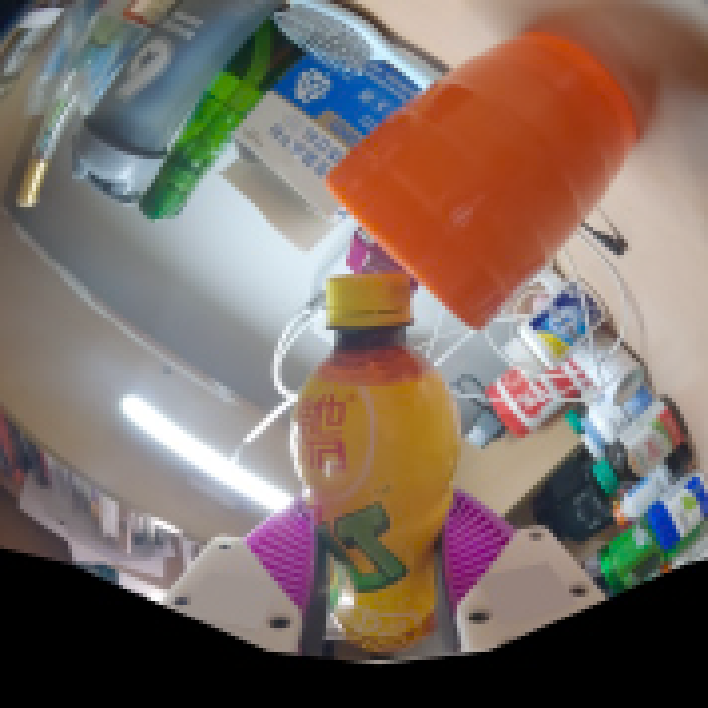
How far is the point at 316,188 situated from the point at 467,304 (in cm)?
19.2

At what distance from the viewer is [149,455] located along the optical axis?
335mm

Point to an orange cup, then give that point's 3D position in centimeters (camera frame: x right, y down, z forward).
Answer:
(495, 165), at (3.7, -5.1, 7.7)

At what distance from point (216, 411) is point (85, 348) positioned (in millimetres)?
222

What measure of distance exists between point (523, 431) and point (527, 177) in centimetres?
46.7

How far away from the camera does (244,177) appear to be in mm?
260

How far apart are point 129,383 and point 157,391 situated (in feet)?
0.14

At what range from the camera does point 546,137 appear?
7.1cm

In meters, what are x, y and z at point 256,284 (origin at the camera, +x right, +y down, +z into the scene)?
(-0.166, -0.116, 0.564)

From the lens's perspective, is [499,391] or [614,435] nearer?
[614,435]

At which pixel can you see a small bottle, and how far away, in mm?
(371, 463), 90 mm

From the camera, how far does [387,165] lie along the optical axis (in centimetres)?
8.8

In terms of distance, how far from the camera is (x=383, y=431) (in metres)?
0.09

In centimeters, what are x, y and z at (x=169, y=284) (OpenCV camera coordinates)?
(-33.8, -12.3, 55.8)

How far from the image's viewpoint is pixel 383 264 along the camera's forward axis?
1.084 ft

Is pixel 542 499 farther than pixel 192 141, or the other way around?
pixel 542 499

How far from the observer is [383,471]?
90 millimetres

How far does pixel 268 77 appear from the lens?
0.756 feet

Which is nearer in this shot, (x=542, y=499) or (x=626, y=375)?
(x=626, y=375)
